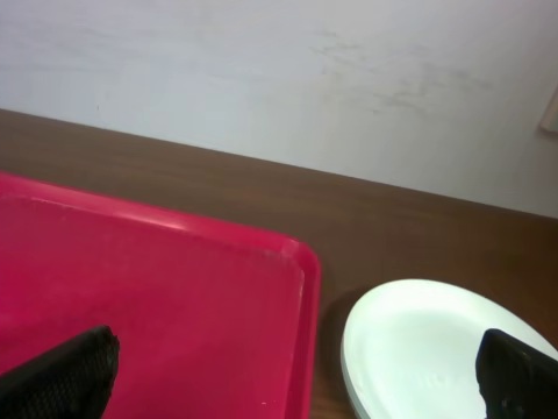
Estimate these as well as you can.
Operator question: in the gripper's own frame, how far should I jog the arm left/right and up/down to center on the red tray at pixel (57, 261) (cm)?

Left: 21.6 centimetres; down: 11.2 centimetres.

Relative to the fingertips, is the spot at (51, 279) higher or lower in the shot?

Higher.

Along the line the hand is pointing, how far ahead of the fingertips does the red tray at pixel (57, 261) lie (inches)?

About 8.4 inches.

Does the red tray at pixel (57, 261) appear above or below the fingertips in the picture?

Above.

